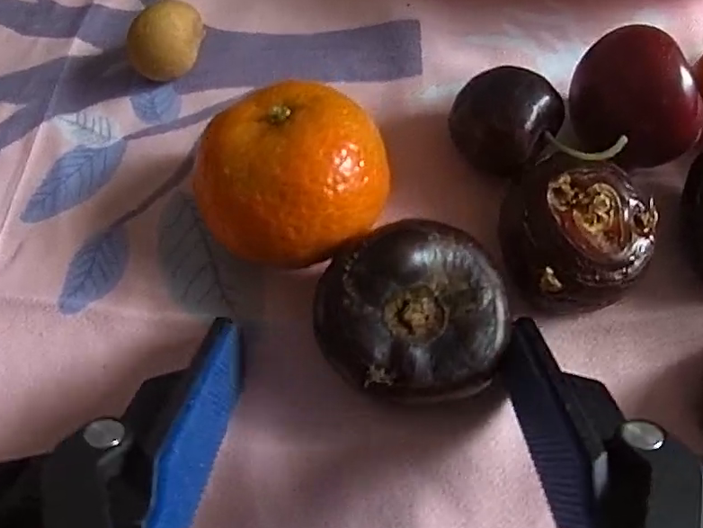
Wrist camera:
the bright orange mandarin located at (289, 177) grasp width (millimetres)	44
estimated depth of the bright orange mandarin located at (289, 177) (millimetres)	112
